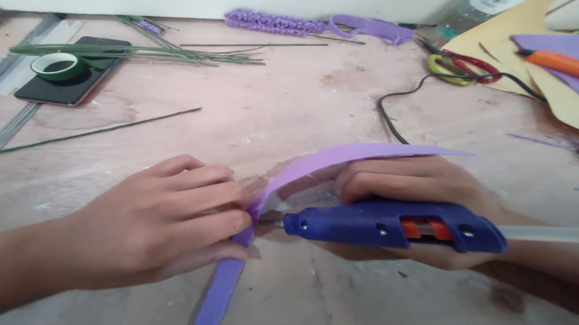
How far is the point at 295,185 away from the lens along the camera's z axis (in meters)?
0.187

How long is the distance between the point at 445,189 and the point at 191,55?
1.062ft

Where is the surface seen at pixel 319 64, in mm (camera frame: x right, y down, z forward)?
(46, -203, 283)

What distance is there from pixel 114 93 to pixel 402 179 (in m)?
0.312

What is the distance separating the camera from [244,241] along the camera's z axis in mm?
148

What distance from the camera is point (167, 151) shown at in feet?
0.528

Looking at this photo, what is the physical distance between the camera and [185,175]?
0.105 meters

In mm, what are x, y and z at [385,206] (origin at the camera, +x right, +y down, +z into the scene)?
(57, 36, 138)

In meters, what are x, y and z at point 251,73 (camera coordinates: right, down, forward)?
(-0.054, -0.171, 0.239)

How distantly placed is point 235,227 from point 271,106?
0.189 m

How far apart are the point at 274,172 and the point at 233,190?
7.9cm

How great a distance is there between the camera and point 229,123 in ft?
0.642

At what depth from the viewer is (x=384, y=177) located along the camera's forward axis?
14.3 centimetres

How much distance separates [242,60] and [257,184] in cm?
24.2

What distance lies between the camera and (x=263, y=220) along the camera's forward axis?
0.163 m

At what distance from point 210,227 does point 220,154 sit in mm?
106

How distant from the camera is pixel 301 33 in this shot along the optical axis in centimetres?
30.0

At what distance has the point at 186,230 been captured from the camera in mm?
86
